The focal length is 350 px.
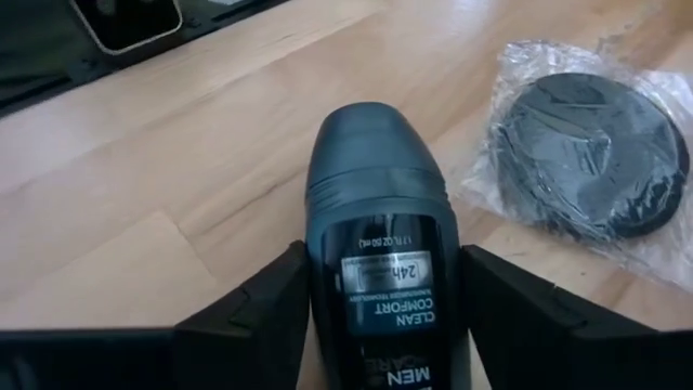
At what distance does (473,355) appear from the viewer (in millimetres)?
113

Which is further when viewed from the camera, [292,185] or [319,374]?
[292,185]

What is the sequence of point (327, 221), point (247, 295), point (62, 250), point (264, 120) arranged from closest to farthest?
point (247, 295) → point (327, 221) → point (62, 250) → point (264, 120)

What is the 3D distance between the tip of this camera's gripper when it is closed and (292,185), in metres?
0.055

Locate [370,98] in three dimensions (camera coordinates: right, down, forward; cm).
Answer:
(1.2, -5.1, 17.8)

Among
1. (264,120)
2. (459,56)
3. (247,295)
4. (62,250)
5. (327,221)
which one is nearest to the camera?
(247,295)

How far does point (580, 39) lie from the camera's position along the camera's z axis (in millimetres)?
216

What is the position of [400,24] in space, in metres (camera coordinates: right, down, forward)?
(0.032, -0.107, 0.216)

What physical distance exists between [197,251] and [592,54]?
9.35 inches

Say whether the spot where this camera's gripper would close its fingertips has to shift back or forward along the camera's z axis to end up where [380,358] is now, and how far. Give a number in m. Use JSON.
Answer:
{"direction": "back", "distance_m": 0.025}

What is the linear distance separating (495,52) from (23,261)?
0.242 metres

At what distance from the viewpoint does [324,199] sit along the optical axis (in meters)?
0.099

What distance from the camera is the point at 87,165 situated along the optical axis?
0.486ft

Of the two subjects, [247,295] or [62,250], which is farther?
[62,250]

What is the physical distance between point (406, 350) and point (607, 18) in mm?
264

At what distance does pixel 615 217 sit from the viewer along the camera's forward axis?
135 mm

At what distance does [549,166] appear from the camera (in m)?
0.143

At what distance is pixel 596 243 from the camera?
0.137 metres

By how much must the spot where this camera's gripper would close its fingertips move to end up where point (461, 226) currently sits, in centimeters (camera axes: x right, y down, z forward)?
(3.4, -0.8, 2.9)

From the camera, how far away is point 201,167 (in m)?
0.150

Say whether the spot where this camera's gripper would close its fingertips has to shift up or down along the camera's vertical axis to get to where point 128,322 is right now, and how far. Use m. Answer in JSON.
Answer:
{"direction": "down", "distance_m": 0.022}

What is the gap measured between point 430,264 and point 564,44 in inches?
7.76

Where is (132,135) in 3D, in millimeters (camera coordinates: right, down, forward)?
(-97, -29, 158)

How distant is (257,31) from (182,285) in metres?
0.153

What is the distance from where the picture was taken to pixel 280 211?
139 millimetres

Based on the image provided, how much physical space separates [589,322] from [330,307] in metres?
0.056

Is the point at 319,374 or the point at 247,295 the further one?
the point at 319,374
